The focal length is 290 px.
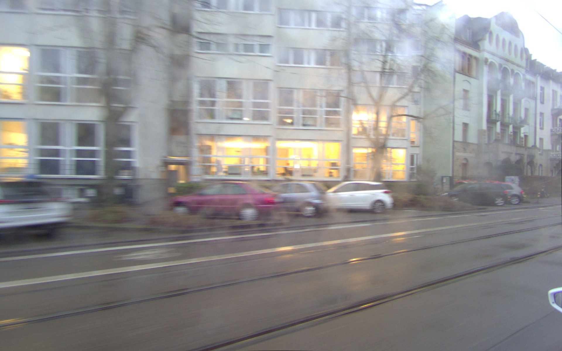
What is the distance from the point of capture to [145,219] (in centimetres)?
882

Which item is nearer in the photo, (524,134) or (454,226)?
(454,226)

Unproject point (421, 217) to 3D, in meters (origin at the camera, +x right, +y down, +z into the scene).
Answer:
(5.61, 1.53, 11.65)

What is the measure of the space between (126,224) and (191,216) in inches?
71.8

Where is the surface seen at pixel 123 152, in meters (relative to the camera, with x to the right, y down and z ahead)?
(-8.58, -1.31, 15.52)

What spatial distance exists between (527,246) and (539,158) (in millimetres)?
47706

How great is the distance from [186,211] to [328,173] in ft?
47.8

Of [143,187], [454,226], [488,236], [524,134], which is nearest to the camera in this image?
[488,236]

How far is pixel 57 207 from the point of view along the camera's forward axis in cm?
702

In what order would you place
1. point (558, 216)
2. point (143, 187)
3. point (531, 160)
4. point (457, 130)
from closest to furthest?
point (558, 216) < point (143, 187) < point (457, 130) < point (531, 160)

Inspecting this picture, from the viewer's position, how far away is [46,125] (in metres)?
16.1

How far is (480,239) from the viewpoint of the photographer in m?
7.14

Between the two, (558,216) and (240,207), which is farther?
(558,216)

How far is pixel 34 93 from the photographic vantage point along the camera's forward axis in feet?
49.5

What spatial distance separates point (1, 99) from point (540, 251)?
22516mm

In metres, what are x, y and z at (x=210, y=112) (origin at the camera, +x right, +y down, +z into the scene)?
(-5.38, -4.62, 21.18)

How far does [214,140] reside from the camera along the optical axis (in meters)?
19.6

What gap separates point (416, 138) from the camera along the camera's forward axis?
106 feet

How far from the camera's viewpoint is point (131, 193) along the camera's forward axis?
14878mm

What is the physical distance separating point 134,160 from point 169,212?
26.5 feet

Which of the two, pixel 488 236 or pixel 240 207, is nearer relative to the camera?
pixel 488 236

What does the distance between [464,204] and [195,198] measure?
45.2 feet

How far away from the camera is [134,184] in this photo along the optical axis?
51.3ft
